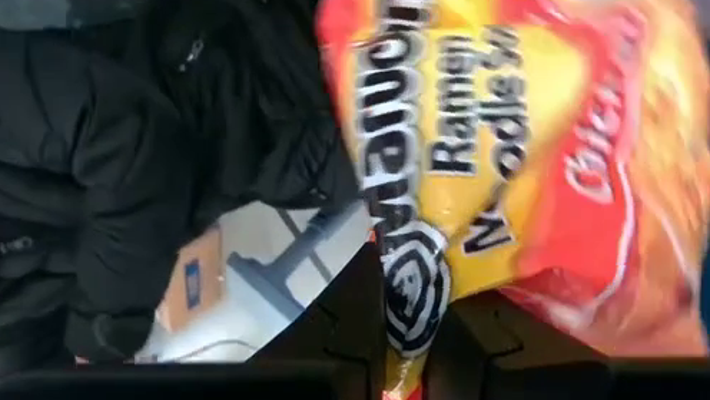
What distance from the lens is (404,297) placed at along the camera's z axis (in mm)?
77

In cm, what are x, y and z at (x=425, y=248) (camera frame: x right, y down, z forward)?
(1.1, 0.8, 7.5)

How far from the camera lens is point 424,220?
0.247 feet

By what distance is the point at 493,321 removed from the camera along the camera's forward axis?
0.221 feet

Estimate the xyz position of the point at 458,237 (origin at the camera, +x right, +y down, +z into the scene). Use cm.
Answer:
(1.7, 0.6, 7.6)

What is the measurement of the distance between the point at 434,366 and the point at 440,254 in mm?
21

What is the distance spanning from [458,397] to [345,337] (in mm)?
22

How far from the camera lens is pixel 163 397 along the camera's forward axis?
3.6 cm

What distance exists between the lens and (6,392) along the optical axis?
3.6 centimetres

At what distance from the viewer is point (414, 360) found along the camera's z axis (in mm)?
79

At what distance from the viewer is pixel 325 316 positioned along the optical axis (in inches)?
2.76

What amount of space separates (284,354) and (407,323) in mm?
26

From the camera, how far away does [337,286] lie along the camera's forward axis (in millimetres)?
81

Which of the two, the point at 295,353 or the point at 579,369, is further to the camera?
the point at 295,353

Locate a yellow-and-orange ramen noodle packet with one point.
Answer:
(521, 148)

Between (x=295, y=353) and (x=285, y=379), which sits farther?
(x=295, y=353)
